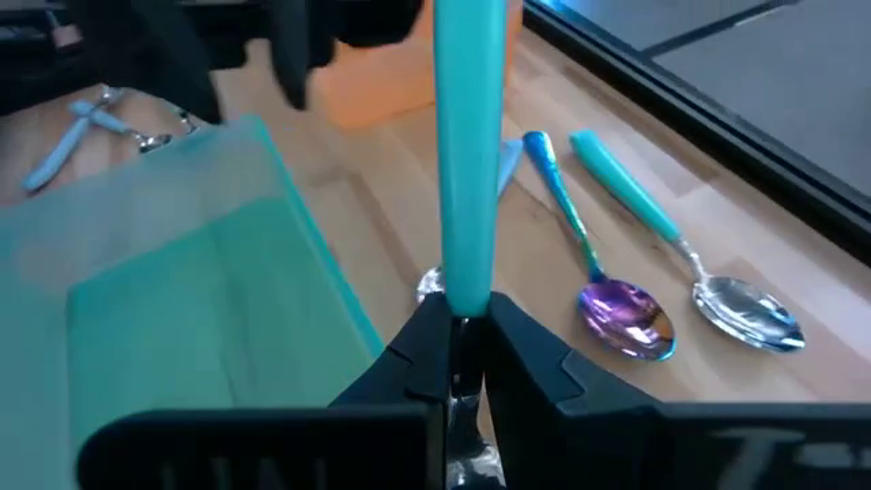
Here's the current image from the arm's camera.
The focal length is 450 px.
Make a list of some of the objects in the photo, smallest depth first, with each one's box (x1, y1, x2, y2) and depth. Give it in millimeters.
1. iridescent spoon: [524, 131, 676, 361], 231 mm
2. iridescent spoon: [416, 140, 523, 304], 275 mm
3. teal plastic container: [0, 117, 382, 489], 309 mm

